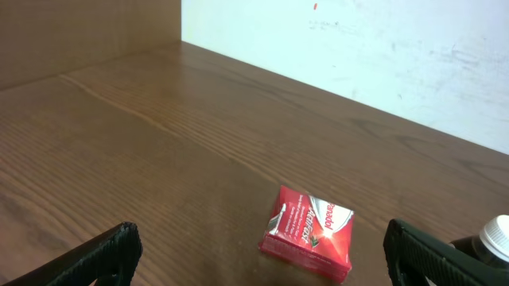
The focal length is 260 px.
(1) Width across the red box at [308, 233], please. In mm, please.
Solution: 79 mm
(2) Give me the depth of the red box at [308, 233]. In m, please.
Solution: 0.249 m
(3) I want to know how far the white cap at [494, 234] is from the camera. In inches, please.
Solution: 7.5 in
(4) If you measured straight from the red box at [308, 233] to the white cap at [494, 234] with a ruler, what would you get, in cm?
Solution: 14.1 cm
